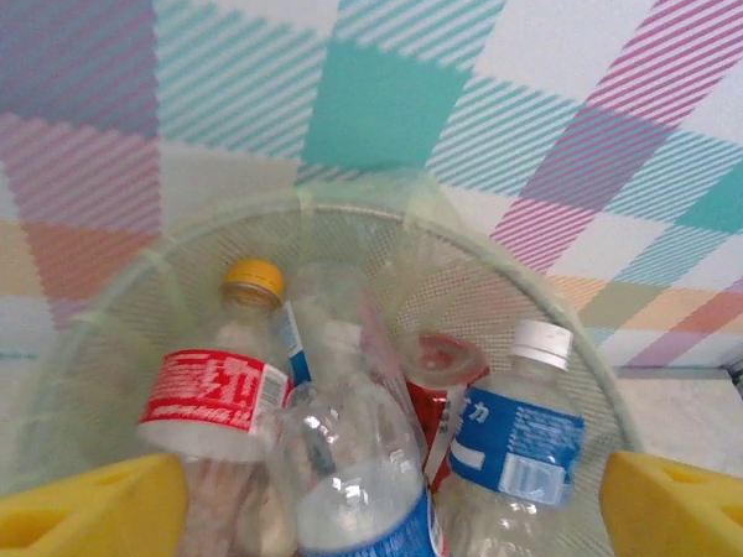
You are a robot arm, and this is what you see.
Looking through the camera, the red label at <221, 388> is about one hundred ninety-eight millimetres away.
The forward offset of the bottle at <518, 442> from the gripper's fingertips along the gripper's pointing direction is one hundred eight millimetres.
Lining my fingers up with the red label at <221, 388> takes a sideways move of sixty-nine millimetres to the left.
The TCP must translate sideways to align with the bottle at <518, 442>, by sixty-one millimetres to the right.
